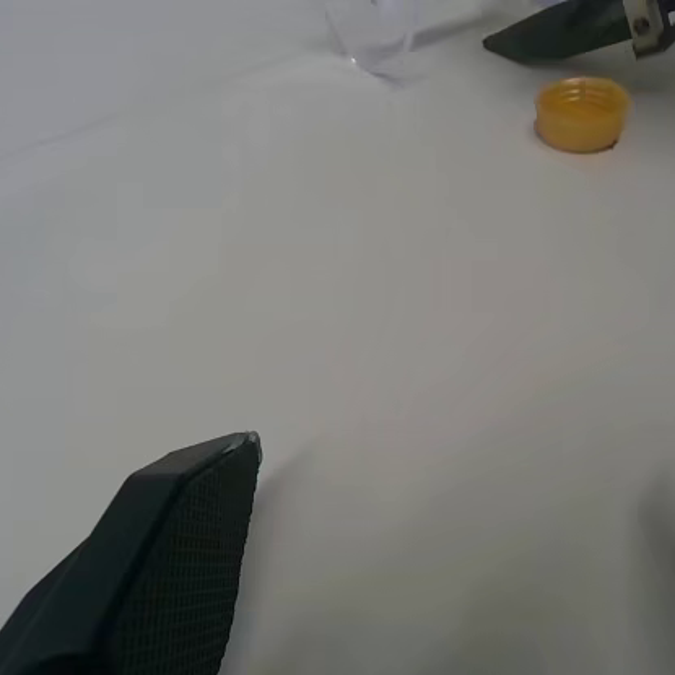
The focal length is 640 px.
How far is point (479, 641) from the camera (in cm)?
10.6
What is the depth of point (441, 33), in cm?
27.9
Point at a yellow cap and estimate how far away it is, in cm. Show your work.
Pixel: (583, 113)
Edges: (537, 115), (625, 115)
Apparent span = 625 − 537 = 88 px
Real span ≈ 2.8 cm
Distance from the camera = focal length × real span / apparent span = 640 × 2.8 / 88 = 20.4 cm
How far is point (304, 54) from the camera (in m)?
0.267
